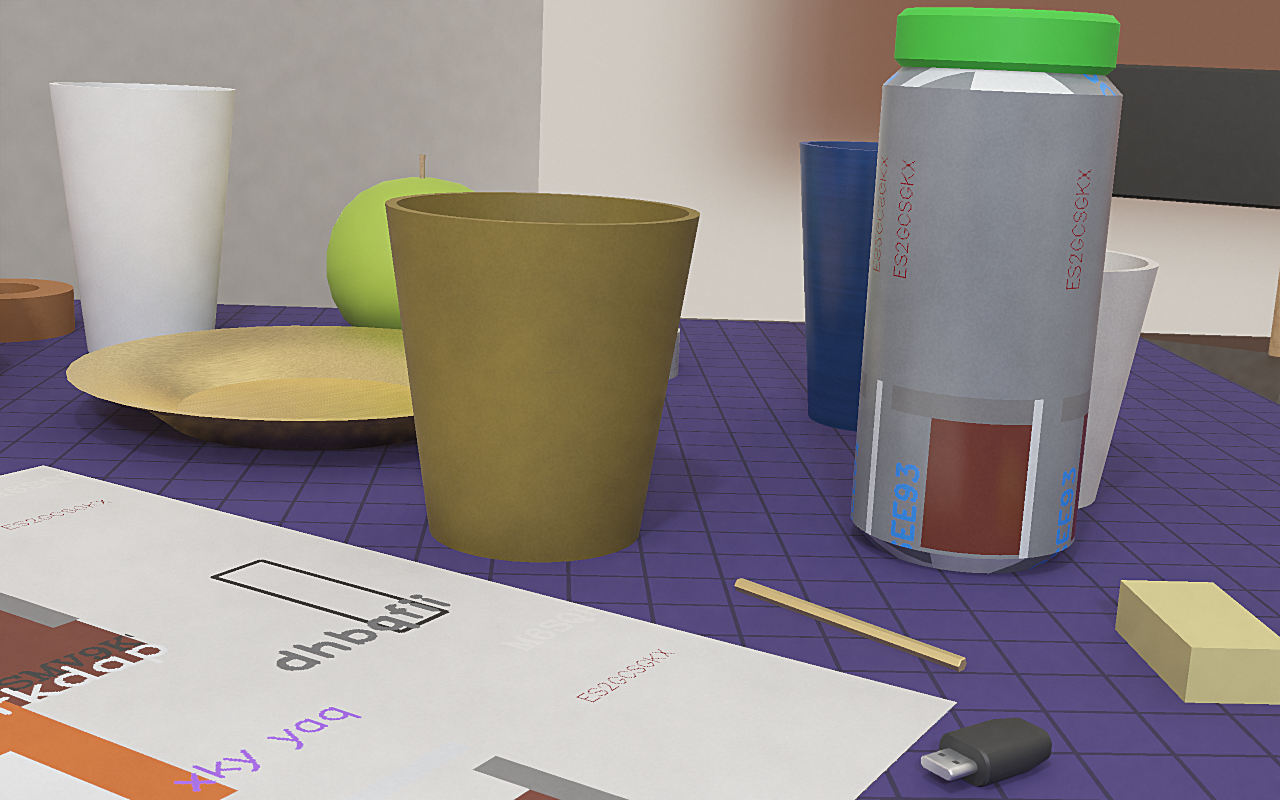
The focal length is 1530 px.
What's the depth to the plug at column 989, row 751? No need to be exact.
about 11 in
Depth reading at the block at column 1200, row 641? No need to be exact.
about 13 in
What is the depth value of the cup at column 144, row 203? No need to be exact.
about 24 in
